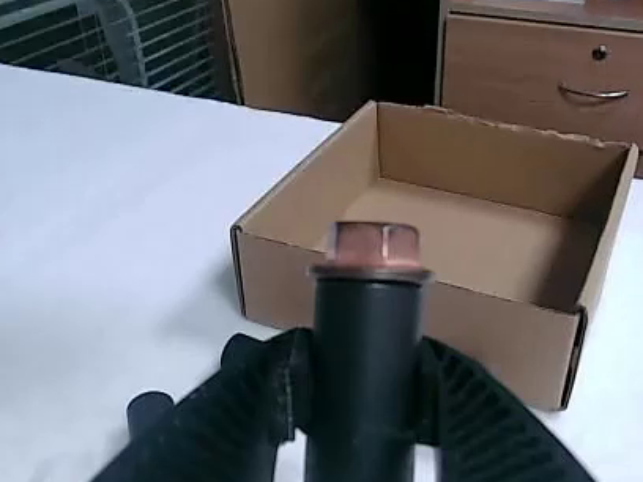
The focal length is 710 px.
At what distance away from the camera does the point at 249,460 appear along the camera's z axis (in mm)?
100

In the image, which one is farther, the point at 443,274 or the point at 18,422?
the point at 443,274

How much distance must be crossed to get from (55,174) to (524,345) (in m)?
0.325

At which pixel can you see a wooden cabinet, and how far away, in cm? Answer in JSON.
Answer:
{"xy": [490, 59], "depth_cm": 119.1}

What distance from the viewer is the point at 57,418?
0.289 metres

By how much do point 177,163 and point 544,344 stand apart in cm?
29.2

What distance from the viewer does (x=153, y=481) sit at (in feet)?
0.309

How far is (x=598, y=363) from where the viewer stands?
0.300m

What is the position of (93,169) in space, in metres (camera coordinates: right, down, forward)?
(-0.144, -0.046, 0.470)

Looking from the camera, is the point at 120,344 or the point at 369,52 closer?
the point at 120,344

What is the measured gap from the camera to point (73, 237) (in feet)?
1.314

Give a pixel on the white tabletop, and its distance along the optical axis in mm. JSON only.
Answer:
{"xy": [11, 170], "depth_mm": 470}

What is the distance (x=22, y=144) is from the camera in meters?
0.503

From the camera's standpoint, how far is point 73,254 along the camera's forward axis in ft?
1.269

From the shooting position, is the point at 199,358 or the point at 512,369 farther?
the point at 199,358

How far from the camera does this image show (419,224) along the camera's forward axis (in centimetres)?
39.5

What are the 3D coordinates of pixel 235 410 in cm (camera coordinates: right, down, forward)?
(-1.3, 2.6, 11.1)

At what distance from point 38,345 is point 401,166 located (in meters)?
0.220

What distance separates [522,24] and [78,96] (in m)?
0.796
